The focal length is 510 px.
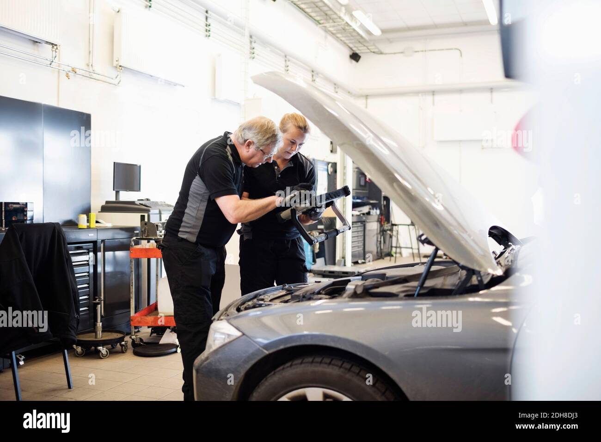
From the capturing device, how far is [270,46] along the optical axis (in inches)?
330

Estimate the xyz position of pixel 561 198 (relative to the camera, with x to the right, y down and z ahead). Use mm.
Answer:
(700, -61, 1365)

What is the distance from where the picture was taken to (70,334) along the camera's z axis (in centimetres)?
293

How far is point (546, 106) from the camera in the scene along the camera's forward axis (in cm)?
139

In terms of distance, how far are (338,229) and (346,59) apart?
1013 centimetres

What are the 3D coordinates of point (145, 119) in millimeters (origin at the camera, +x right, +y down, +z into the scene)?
(-1780, -1165, 5852)

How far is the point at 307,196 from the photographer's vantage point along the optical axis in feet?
7.04

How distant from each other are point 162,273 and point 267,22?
476cm

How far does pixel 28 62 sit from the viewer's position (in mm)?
4438

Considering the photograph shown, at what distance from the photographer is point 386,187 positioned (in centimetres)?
152

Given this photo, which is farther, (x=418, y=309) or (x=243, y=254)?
(x=243, y=254)

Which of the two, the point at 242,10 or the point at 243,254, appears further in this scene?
the point at 242,10

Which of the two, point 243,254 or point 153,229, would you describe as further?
point 153,229

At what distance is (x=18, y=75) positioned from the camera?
4.36 metres

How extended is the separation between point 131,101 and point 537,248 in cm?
509

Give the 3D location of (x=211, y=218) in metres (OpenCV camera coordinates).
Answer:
(-0.40, -0.01, 2.32)

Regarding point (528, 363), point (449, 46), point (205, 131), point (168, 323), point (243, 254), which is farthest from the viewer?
point (449, 46)

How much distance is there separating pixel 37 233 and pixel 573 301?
2.80m

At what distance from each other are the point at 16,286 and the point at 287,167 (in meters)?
1.60

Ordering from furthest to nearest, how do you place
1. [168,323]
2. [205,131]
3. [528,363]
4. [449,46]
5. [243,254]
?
[449,46] > [205,131] > [168,323] > [243,254] > [528,363]

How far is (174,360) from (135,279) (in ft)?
4.11

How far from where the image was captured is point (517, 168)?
11.0 metres

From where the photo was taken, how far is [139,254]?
4.01 m
